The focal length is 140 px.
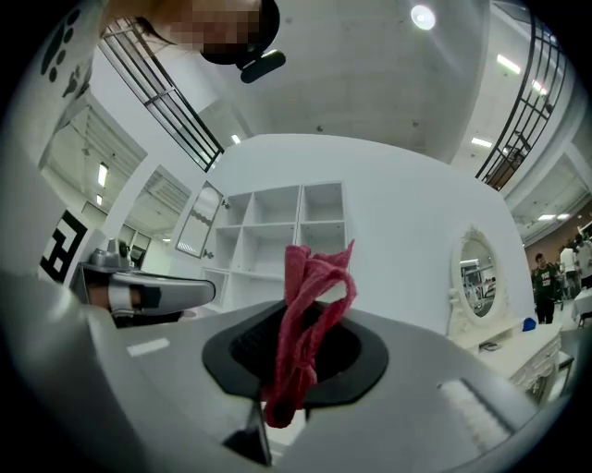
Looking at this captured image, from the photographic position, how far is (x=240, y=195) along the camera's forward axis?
1.07m

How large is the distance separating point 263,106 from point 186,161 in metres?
2.83

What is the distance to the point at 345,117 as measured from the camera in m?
3.15

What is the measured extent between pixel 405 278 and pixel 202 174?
112.03 inches

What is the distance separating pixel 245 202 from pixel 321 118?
384.0cm

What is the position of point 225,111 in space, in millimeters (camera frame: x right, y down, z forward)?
(-1872, -3135, 2648)

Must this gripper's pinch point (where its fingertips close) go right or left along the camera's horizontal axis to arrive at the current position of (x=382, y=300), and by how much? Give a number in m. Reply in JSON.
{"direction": "right", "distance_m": 0.501}

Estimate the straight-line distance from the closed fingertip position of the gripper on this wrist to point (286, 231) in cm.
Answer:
80.6

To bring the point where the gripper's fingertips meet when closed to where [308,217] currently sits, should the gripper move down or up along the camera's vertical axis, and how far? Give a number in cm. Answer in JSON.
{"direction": "up", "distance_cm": 17.1}

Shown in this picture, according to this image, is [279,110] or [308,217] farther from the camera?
[279,110]

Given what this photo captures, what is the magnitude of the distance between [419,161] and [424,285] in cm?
120.3

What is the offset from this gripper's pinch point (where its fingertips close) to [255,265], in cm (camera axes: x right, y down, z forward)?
(-31.3, 18.8, 90.3)

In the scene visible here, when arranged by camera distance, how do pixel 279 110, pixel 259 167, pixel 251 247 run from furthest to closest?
pixel 279 110, pixel 259 167, pixel 251 247

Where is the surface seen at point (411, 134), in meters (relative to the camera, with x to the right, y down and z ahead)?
(3.441, -3.034, 3.026)

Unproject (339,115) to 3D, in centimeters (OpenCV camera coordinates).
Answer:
(115.0, -329.4, 310.6)

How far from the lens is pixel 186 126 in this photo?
5.814ft

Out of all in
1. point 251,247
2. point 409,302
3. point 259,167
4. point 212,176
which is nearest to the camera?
point 409,302

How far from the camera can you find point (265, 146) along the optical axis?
183.2 cm

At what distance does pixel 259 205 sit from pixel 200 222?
46.7 centimetres

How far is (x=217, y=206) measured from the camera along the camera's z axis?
1.01 metres

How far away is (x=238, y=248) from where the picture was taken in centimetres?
85.1

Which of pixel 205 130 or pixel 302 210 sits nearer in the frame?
pixel 302 210

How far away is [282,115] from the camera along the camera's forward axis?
3239mm

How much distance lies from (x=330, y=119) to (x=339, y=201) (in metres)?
3.81

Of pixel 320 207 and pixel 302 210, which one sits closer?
pixel 302 210

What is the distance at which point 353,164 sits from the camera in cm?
119.9

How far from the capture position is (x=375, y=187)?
1.03m
